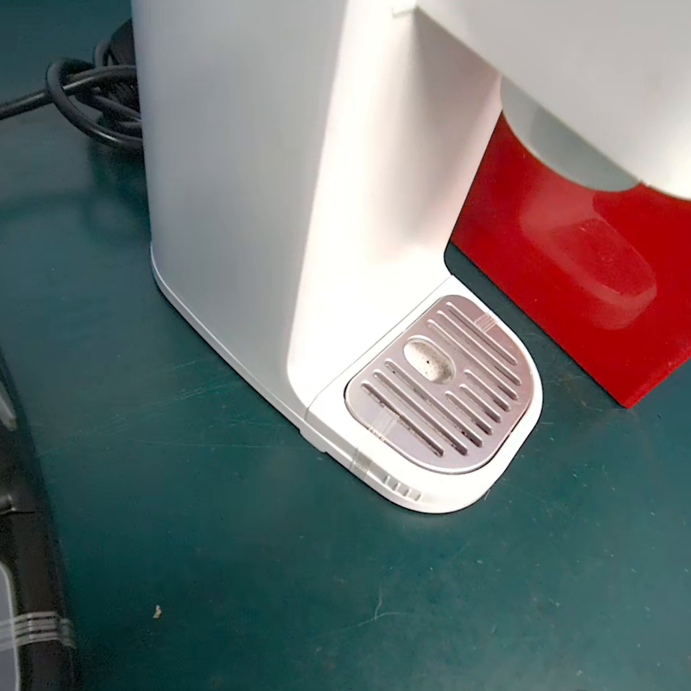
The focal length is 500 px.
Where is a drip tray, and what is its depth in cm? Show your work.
Pixel: (439, 395)
Opposite edges: (397, 338), (499, 449)
Span in the image = √((499 − 397)² + (449 − 338)²) = 151 px
Actual span ≈ 6.7 cm
Distance = focal length × actual span / span in the image = 500 × 6.7 / 151 = 22.2 cm
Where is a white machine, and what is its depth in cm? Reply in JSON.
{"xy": [330, 52], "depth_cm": 12.2}
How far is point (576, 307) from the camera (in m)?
0.276
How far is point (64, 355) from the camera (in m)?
0.202
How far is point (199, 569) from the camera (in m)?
0.182
